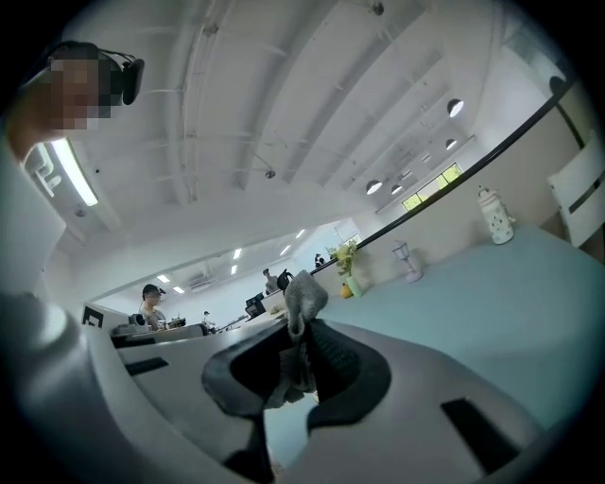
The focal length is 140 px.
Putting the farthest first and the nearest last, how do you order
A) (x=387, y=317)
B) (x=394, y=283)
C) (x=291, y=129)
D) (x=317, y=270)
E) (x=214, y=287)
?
1. (x=214, y=287)
2. (x=291, y=129)
3. (x=317, y=270)
4. (x=394, y=283)
5. (x=387, y=317)

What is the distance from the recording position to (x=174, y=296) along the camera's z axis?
3839 mm

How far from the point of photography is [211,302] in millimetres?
4430

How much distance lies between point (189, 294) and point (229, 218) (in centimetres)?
365.1

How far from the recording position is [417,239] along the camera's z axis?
549mm

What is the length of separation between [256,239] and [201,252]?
1.082 meters

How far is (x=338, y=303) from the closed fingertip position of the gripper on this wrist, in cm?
80.7

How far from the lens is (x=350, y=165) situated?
13.520 feet

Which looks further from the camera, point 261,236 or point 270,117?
point 261,236

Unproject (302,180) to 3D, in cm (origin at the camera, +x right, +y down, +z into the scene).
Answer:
(-3.3, -201.7, 411.4)

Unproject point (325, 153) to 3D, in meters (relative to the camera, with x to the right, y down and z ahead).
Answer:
(0.615, -2.548, 3.507)

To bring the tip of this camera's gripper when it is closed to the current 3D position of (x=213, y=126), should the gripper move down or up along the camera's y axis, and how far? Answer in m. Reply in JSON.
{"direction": "up", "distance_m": 1.921}

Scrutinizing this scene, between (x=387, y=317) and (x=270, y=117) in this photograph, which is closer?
(x=387, y=317)

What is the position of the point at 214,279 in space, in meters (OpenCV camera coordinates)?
(-3.257, 1.192, 4.719)

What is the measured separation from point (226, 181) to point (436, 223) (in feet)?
11.315

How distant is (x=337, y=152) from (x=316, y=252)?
3459 mm

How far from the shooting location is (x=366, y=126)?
299.0cm

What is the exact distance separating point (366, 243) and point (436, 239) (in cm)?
34.9

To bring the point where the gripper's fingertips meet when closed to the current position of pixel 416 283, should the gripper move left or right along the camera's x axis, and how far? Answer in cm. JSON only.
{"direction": "right", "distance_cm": 45.3}

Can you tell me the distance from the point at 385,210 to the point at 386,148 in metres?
2.524

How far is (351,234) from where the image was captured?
5229mm

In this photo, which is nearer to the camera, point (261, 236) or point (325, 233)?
point (261, 236)

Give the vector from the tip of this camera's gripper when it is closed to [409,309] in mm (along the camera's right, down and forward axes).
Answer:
(328, 136, 248)

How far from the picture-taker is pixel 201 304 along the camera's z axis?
4.253m

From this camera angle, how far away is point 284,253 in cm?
570.3

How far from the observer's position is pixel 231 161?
240.4cm

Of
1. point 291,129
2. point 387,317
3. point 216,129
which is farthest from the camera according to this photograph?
point 291,129
